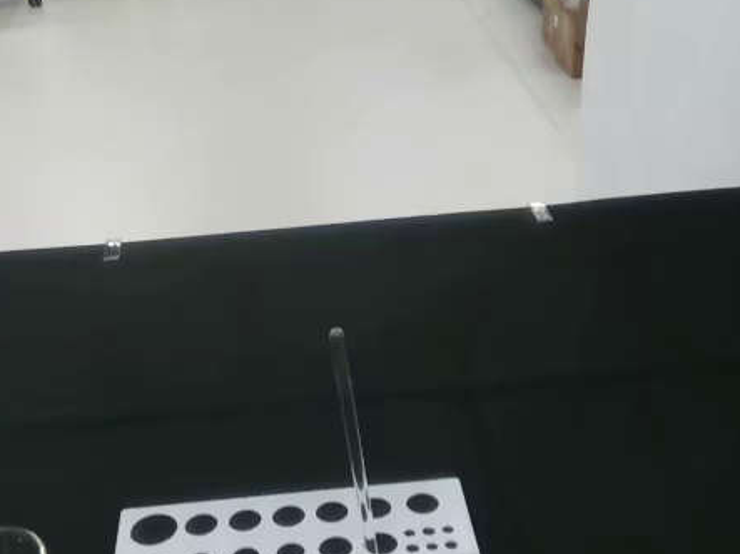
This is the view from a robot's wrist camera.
The point at (117, 199) closer than 5 ft to the lens? nope
How far is the point at (555, 463) from me, looking through this camera, in feet? Number only. 2.7
I want to know how far the point at (376, 42) is from the camera. Report lengths in feet. Number only. 12.5
For this image, determine the depth of the point at (648, 503). Report lengths in feet. Number only. 2.6
